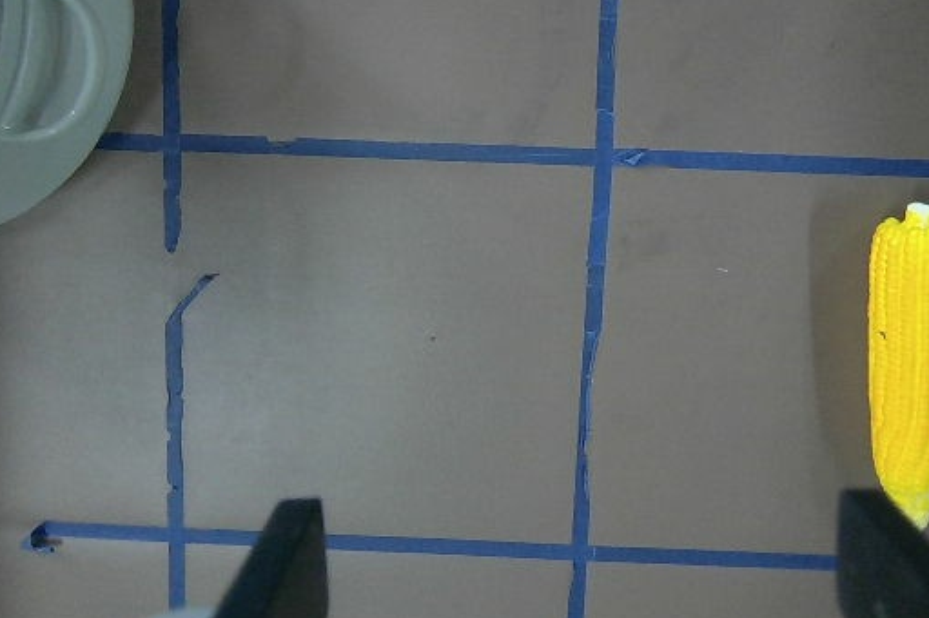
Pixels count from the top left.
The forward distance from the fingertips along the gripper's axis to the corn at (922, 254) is 28 cm.
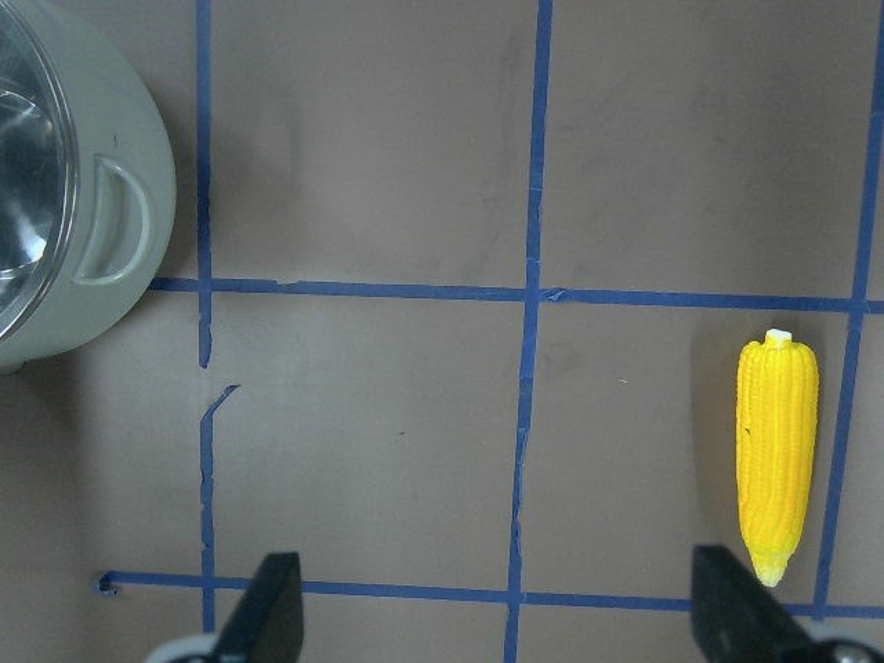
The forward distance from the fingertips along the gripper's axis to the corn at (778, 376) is 27 cm.
